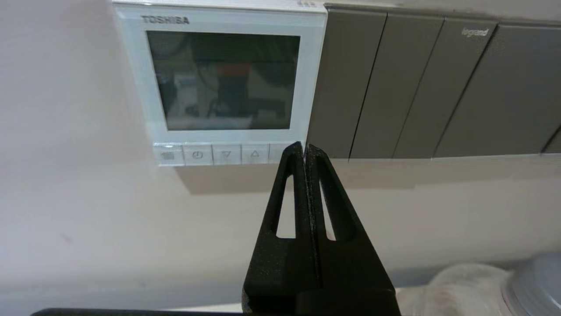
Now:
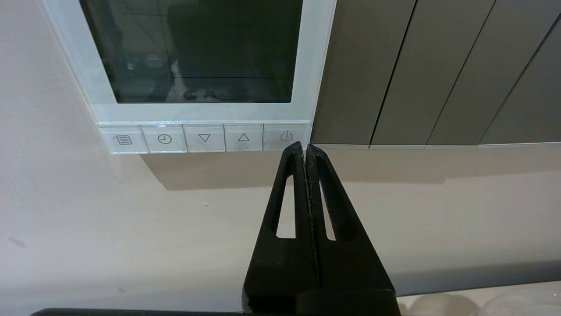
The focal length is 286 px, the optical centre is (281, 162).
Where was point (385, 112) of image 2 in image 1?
[358, 135]
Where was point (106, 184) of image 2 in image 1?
[145, 190]
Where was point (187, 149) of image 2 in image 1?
[213, 162]
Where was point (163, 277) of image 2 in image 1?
[180, 272]
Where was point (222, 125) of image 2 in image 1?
[240, 145]
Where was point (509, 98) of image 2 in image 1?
[447, 124]
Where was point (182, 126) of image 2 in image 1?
[211, 146]
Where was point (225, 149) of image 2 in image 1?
[241, 162]
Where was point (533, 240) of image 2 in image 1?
[497, 240]
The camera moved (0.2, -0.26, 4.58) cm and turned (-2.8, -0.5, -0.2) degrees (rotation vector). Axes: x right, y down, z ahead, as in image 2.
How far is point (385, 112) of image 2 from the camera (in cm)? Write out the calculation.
Same point in image 1: (358, 135)
Lens distortion: small
With the camera's turn undone = (358, 135) rotated by (2.8, 0.5, 0.2) degrees = (361, 121)
Shift in x = 361 - 385 = -24 px
Pixels from centre = 361 - 281 = 80 px
Depth = (focal length × move right - pixels from centre × move ahead) / shift = (286 × 0.2 - 80 × 4.58) / (-24) = (57.2 - 366.4) / (-24) = -309.2 / (-24) = 12.9 cm
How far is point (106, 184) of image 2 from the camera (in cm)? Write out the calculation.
Same point in image 1: (145, 190)
Lens distortion: small
With the camera's turn undone = (145, 190) rotated by (2.8, 0.5, 0.2) degrees = (148, 175)
Shift in x = 148 - 106 = 42 px
Pixels from centre = 148 - 281 = -133 px
Depth = (focal length × move right - pixels from centre × move ahead) / shift = (286 × 0.2 - (-133) × 4.58) / 42 = (57.2 - (-609.14)) / 42 = 666.34 / 42 = 15.9 cm
